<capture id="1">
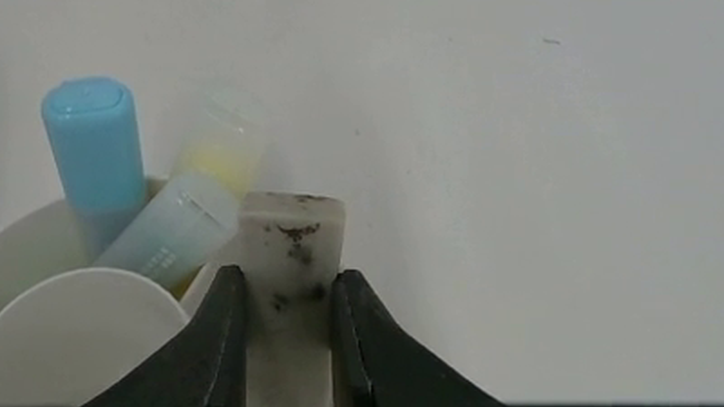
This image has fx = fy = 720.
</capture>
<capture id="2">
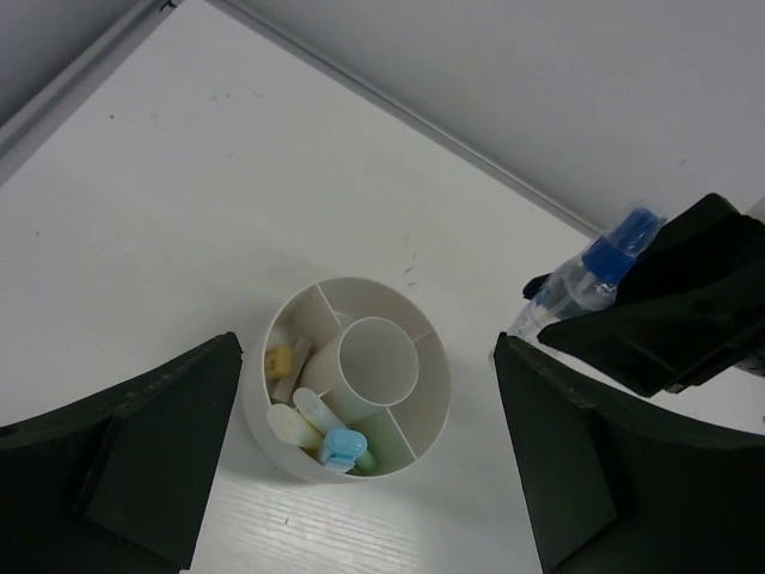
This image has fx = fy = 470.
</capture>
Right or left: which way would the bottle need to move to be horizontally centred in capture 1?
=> right
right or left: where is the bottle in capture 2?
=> right
